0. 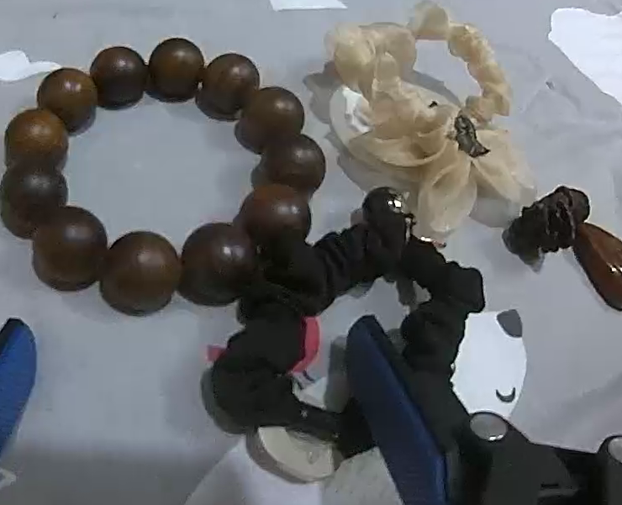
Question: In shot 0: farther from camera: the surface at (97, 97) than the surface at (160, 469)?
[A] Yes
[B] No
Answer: [A]

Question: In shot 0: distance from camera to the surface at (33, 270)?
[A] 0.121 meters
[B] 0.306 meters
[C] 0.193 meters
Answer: [A]

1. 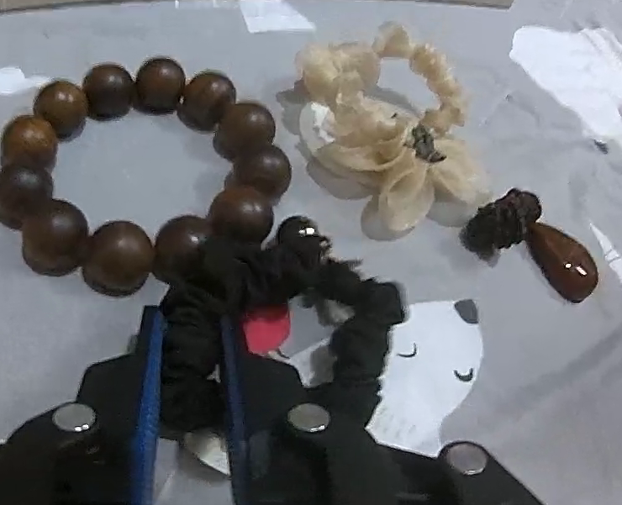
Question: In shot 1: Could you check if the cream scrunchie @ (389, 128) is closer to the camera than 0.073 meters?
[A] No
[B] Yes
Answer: [A]

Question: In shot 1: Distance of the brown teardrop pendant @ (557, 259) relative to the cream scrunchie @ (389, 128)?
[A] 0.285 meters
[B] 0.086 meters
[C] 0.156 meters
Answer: [B]

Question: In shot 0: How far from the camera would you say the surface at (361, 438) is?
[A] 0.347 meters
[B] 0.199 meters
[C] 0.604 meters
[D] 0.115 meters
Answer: [D]

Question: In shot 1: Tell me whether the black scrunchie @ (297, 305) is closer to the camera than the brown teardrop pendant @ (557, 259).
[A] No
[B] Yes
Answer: [B]

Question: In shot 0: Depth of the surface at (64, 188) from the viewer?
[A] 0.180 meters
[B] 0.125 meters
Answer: [B]

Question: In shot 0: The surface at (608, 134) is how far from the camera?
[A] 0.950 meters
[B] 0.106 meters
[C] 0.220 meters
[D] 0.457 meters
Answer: [C]

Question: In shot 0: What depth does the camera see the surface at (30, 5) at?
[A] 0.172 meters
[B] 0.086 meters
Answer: [A]

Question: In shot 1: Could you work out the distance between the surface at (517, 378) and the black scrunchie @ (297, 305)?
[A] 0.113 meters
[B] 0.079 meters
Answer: [B]

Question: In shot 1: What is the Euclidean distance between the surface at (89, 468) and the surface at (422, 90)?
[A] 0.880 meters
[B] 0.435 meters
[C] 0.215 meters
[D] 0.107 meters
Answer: [C]

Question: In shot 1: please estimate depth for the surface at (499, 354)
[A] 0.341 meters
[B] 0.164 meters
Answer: [B]

